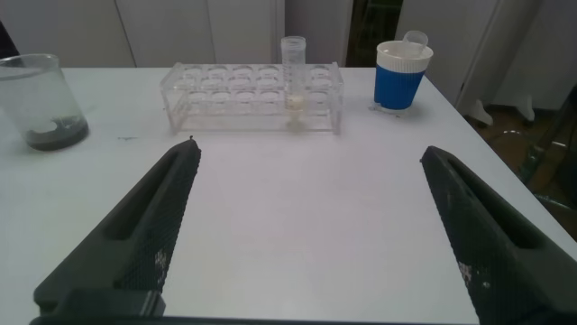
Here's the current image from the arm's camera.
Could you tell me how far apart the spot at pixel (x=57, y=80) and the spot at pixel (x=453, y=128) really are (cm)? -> 52.7
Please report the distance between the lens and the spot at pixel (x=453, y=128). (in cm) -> 42.2
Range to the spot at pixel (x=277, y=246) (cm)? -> 27.0
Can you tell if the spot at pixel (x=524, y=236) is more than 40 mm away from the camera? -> yep
